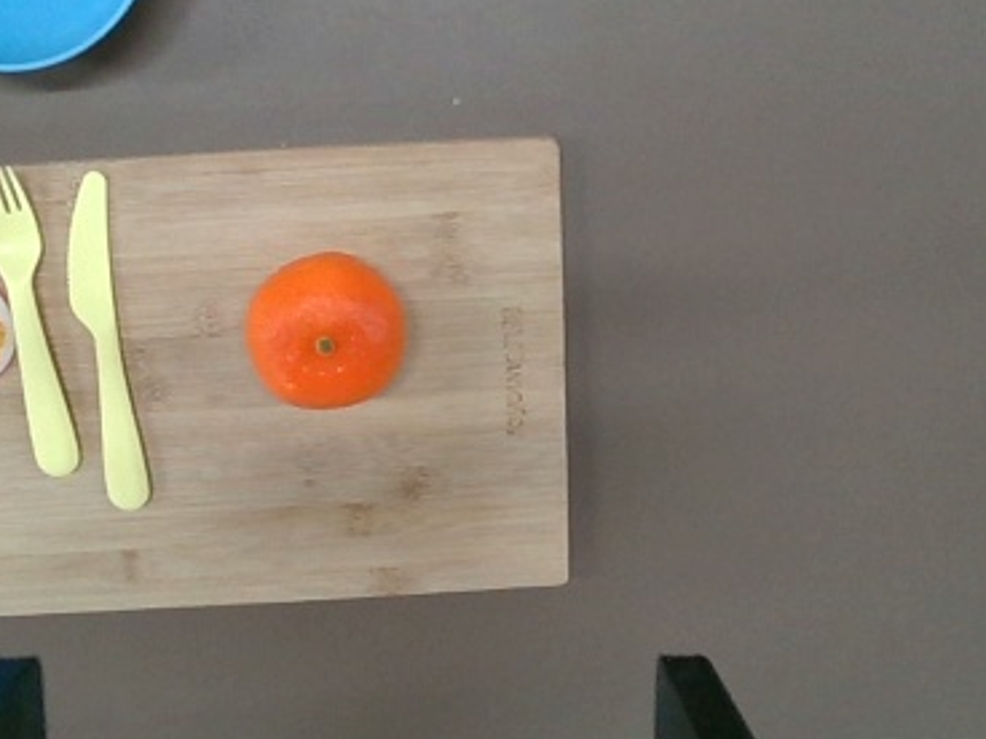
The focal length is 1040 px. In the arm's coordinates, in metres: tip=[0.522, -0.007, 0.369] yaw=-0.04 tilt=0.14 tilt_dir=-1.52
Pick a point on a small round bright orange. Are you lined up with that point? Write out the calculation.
Small round bright orange: at (322, 327)
Going straight down, the gripper lands at: (388, 249)
Gap right in the image ≈ -0.029 m
Gap up in the image ≈ -0.023 m
Image right, in the arm's axes = (cos(yaw), sin(yaw)) = (cos(-0.04), sin(-0.04)) = (0.999, -0.040)
Image up, in the arm's axes = (-sin(yaw), cos(yaw)) = (0.040, 0.999)
Move = gap right × image right + gap up × image up = -0.029 × (0.999, -0.040) + (-0.023) × (0.040, 0.999) = (-0.030, -0.022) m
Target = tip + move = (0.522, -0.007) + (-0.030, -0.022) = (0.492, -0.029) m
Distance to move = √((-0.030)² + (-0.022)²) = 0.037 m
Lined up (within 0.02 m)? 0.037 ≥ 0.02, so no
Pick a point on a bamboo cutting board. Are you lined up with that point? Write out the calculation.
Bamboo cutting board: at (424, 488)
Going straight down, the gripper lands at: (388, 249)
Gap right in the image ≈ 0.016 m
Gap up in the image ≈ -0.125 m
Image right, in the arm's axes = (cos(yaw), sin(yaw)) = (cos(-0.04), sin(-0.04)) = (0.999, -0.040)
Image up, in the arm's axes = (-sin(yaw), cos(yaw)) = (0.040, 0.999)
Move = gap right × image right + gap up × image up = 0.016 × (0.999, -0.040) + (-0.125) × (0.040, 0.999) = (0.011, -0.126) m
Target = tip + move = (0.522, -0.007) + (0.011, -0.126) = (0.533, -0.133) m
Distance to move = √(0.011² + (-0.126)²) = 0.126 m
Lined up (within 0.02 m)? 0.126 ≥ 0.02, so no
